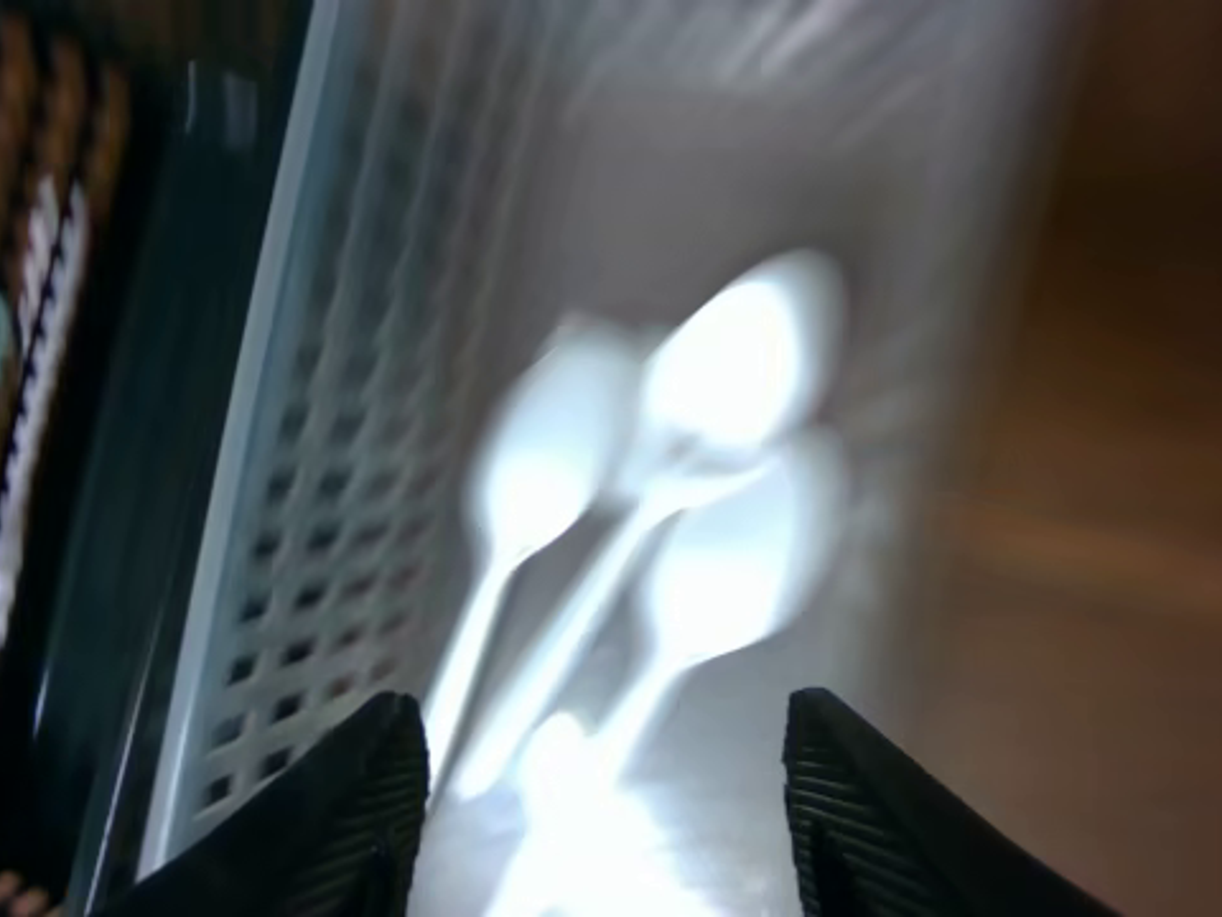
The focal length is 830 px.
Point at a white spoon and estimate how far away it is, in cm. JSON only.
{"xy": [747, 548], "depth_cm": 20.2}
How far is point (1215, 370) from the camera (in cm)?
18.4
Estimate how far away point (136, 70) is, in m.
0.24
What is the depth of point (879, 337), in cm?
20.6
